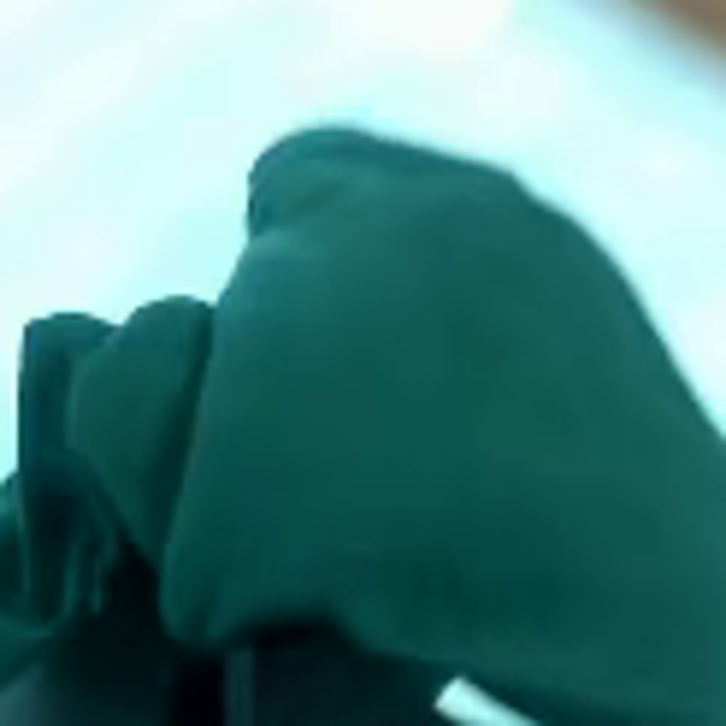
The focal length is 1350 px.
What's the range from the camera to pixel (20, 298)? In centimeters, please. 63.7 cm, roughly.
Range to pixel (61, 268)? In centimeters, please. Somewhere near 64.3 cm.
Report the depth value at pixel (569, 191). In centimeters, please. It's about 66.2 cm away.
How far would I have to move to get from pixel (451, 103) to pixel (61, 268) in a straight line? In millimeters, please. It's about 212 mm.
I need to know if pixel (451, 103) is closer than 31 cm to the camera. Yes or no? No
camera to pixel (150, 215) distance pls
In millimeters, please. 657 mm or so.
